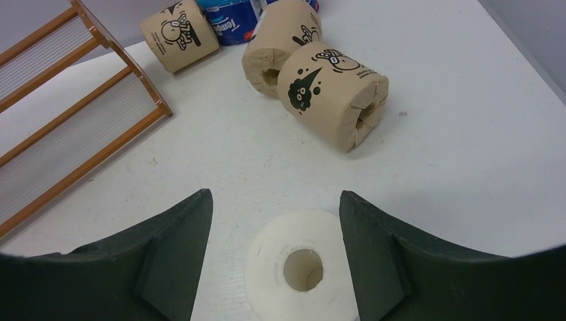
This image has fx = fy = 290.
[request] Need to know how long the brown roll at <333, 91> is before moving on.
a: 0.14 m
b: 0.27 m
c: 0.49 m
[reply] a
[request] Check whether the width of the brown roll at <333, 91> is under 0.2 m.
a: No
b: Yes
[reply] b
